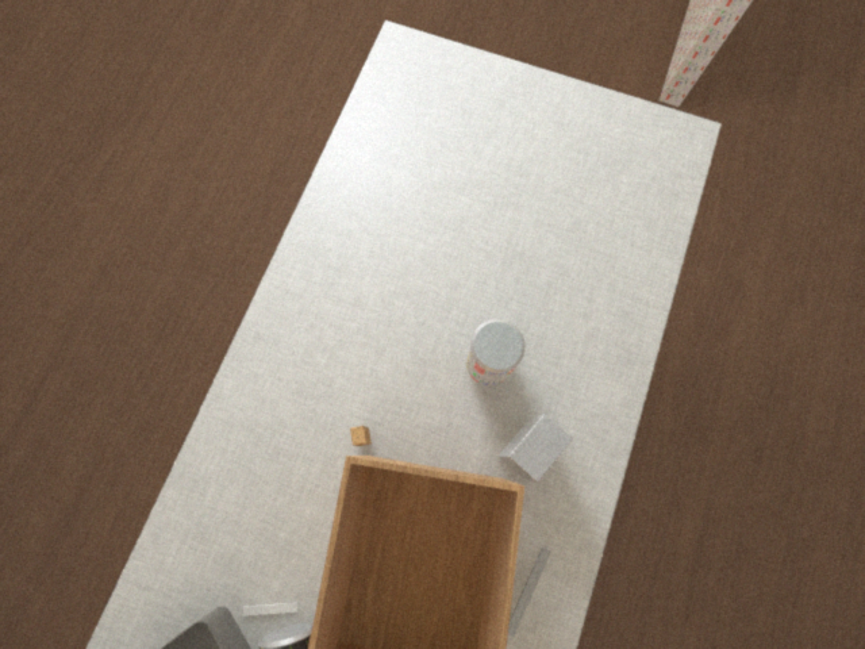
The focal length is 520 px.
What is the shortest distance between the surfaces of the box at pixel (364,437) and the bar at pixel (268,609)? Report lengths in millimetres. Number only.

208

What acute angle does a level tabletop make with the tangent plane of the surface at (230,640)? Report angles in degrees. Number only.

90

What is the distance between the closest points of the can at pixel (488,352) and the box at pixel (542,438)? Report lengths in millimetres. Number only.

63

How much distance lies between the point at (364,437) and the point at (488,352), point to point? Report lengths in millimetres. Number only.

192

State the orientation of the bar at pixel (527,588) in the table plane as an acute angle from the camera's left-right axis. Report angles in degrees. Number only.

62

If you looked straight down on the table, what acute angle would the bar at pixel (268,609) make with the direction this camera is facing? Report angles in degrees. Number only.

88

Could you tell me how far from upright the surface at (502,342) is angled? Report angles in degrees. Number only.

90

